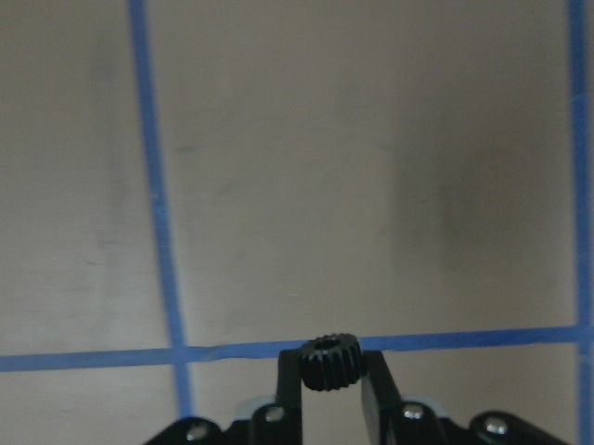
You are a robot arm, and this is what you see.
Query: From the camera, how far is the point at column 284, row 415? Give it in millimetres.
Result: 112 millimetres.
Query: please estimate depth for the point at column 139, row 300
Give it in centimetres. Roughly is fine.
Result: 25 centimetres.
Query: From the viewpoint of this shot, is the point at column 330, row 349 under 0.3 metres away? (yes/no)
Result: Yes.
